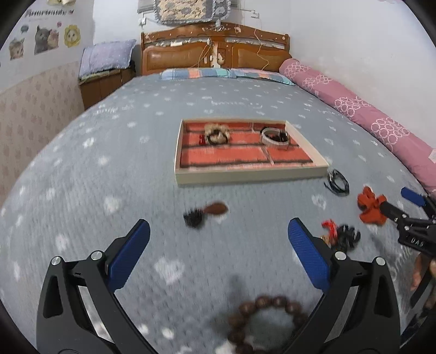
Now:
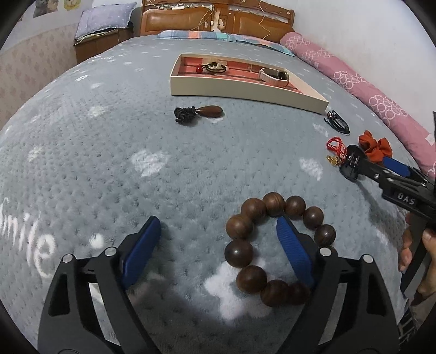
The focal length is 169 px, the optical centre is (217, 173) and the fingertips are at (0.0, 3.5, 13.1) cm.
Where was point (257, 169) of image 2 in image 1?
[254, 270]
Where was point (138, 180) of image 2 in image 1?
[164, 286]
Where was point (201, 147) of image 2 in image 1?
[209, 254]
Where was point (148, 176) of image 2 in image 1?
[171, 283]
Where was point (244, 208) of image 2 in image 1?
[240, 308]
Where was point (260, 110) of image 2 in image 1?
[260, 196]
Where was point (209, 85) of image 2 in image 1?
[212, 176]
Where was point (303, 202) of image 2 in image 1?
[285, 299]
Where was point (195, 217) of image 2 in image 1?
[208, 313]
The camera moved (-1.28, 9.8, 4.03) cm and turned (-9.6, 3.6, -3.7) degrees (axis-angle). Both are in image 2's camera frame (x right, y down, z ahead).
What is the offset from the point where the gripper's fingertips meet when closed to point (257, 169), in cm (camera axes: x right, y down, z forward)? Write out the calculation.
Same point in image 1: (254, 270)
Lens distortion: too large to triangulate
Estimated depth ≈ 16.9 cm
Right of the camera = (x - centre x) · depth / focal length = (257 - 217) · 16.9 / 169 = 4.0 cm
Down from the camera = (y - centre y) · depth / focal length = (169 - 173) · 16.9 / 169 = -0.4 cm
From the fingertips = (right, down, depth) - fingertips = (4.0, -0.4, 16.9) - (0.0, 3.5, 13.1) = (4.0, -3.9, 3.8) cm
Would closing now pinch that exact spot? no
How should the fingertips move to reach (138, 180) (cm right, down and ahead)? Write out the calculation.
Same point in image 1: (164, 286)
Lens distortion: too large to triangulate
Estimated depth ≈ 13.8 cm
Right of the camera ≈ -7.1 cm
Down from the camera ≈ 0.6 cm
From the fingertips = (right, down, depth) - fingertips = (-7.1, 0.6, 13.8) - (0.0, 3.5, 13.1) = (-7.1, -2.9, 0.7) cm
Would closing now pinch that exact spot? no
